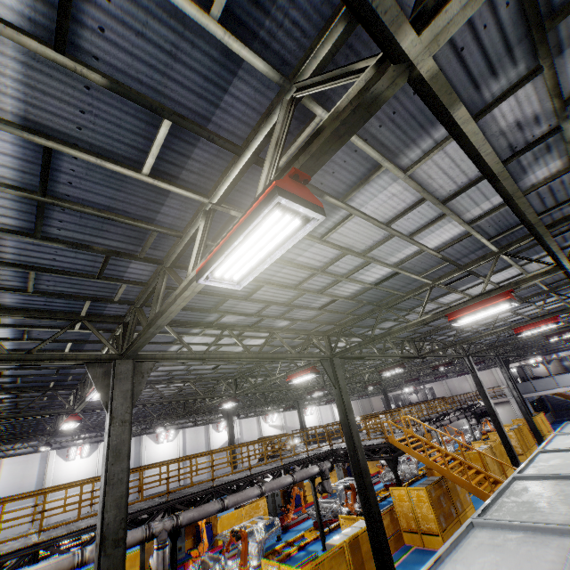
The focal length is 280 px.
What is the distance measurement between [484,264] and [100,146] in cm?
988

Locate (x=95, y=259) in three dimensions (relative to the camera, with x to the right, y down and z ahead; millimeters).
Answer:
(-3359, -451, 5059)

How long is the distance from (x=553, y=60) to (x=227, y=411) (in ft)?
82.8

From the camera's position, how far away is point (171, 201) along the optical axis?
4.20 metres

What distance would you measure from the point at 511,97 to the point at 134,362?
27.5 feet

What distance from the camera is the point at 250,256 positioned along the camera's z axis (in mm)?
3125

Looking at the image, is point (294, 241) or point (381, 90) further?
point (294, 241)

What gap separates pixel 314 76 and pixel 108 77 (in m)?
1.94

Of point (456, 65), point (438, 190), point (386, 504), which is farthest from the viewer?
point (386, 504)

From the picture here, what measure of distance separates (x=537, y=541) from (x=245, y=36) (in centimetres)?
563

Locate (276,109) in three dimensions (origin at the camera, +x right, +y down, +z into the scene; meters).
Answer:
(-0.09, -1.91, 3.10)

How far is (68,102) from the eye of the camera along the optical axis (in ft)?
9.29

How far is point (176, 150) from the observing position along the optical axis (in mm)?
3504

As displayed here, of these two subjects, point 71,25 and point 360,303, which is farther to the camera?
point 360,303

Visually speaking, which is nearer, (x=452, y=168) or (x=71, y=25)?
(x=71, y=25)

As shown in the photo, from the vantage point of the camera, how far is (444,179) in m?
4.89

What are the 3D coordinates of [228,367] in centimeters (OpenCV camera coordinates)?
(-292, 425, 1471)

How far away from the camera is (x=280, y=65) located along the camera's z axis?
2885 millimetres

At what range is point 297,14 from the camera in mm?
2553

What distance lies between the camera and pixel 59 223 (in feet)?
13.7

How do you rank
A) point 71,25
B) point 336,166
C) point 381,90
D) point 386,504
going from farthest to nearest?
point 386,504 → point 336,166 → point 71,25 → point 381,90

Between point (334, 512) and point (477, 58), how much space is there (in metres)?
21.8

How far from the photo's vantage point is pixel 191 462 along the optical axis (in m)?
12.6
